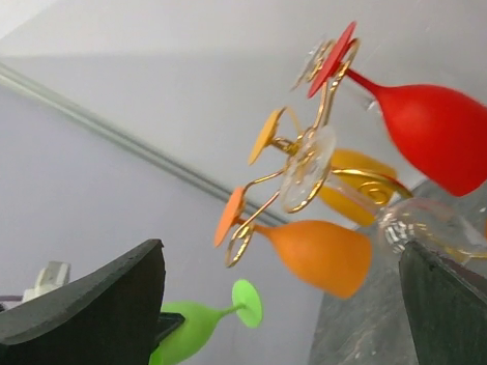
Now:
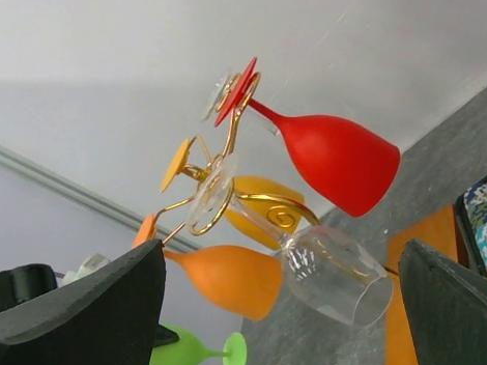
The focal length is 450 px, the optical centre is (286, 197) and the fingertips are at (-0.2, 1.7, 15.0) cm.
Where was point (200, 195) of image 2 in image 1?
[293, 169]
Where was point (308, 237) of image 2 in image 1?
[406, 212]
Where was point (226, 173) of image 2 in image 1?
[321, 148]
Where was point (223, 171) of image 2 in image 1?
[317, 145]
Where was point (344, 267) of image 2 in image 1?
[445, 245]
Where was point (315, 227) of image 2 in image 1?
[413, 200]
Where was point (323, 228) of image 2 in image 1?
[422, 201]
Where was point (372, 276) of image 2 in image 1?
[476, 254]
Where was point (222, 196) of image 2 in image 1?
[317, 171]
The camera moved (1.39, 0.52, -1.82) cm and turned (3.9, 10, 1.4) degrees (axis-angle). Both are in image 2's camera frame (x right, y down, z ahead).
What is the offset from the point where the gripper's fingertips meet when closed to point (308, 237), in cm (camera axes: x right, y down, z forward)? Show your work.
Same point in image 1: (406, 212)
Lens distortion: small
With the camera's turn undone = (406, 212) rotated by (-3.9, -10, -1.4) degrees = (326, 240)
Disparity in x = 326 − 308 = 18 px
Pixels from centre = 326 − 286 = 40 px
Depth = (focal length × move right − pixels from centre × move ahead) / disparity = (450 × 1.39 − 40 × (-1.82)) / 18 = (625.5 − (-72.8)) / 18 = 698.3 / 18 = 38.8 cm
Right of the camera = (x − centre x) × depth / focal length = (308 − 286) × 38.8 / 450 = 1.9 cm
Down from the camera = (y − centre y) × depth / focal length = (237 − 197) × 38.8 / 450 = 3.4 cm
Offset = (right, down, depth) − fingertips = (1.9, 3.4, 38.8) − (-0.2, 1.7, 15.0) = (2.1, 1.7, 23.8) cm
Between the fingers? no
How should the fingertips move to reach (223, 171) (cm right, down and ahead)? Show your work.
Same point in image 1: (317, 145)
Lens distortion: small, but the shift is too small to rely on once the turn is undone
Estimated depth ≈ 35.3 cm
Right of the camera = (x − centre x) × depth / focal length = (223 − 286) × 35.3 / 450 = -4.9 cm
Down from the camera = (y − centre y) × depth / focal length = (171 − 197) × 35.3 / 450 = -2.0 cm
Offset = (right, down, depth) − fingertips = (-4.9, -2.0, 35.3) − (-0.2, 1.7, 15.0) = (-4.7, -3.7, 20.3) cm
Between the fingers? no
